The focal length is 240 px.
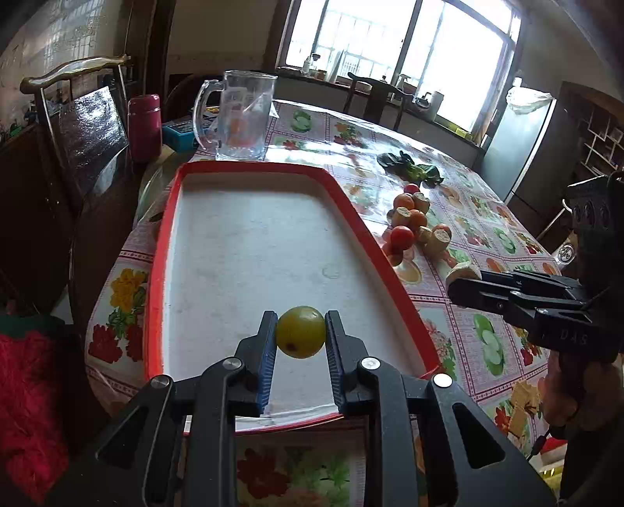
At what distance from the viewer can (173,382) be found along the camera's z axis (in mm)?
67

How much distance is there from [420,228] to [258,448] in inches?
12.52

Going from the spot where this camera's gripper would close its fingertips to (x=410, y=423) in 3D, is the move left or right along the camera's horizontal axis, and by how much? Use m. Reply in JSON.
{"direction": "right", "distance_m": 0.031}

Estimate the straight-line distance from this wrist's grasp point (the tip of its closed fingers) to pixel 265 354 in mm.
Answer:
44

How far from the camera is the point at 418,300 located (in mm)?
237

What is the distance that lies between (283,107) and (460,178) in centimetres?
52.8

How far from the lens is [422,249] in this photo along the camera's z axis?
1.011 ft

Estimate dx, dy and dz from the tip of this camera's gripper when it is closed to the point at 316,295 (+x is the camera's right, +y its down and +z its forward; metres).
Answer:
(0.015, 0.000, 0.083)

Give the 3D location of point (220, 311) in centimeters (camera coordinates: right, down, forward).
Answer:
(-6.3, 4.4, 18.1)

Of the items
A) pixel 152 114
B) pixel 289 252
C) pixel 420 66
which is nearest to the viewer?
pixel 289 252

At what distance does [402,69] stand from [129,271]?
1996 millimetres

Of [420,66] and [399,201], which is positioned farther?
[420,66]

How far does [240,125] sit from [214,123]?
117 millimetres

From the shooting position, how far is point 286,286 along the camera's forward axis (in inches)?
8.41

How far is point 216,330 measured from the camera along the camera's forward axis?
0.17 m

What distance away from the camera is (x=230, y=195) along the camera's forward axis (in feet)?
0.95

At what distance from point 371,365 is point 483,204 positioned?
0.68 metres

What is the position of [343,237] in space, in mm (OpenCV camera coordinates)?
(50, -21, 279)

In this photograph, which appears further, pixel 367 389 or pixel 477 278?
pixel 477 278

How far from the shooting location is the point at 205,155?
366 millimetres

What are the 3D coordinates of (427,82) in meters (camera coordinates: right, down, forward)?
(0.973, -1.323, 1.288)

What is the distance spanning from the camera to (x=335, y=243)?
26.9 cm

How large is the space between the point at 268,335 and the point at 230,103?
0.32 m

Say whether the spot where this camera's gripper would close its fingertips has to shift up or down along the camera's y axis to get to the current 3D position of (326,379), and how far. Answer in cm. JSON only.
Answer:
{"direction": "down", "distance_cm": 5.6}

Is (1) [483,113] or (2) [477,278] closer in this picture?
(2) [477,278]

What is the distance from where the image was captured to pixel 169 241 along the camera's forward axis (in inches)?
8.05

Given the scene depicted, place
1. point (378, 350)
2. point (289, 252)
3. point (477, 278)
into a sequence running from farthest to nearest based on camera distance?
point (289, 252), point (378, 350), point (477, 278)
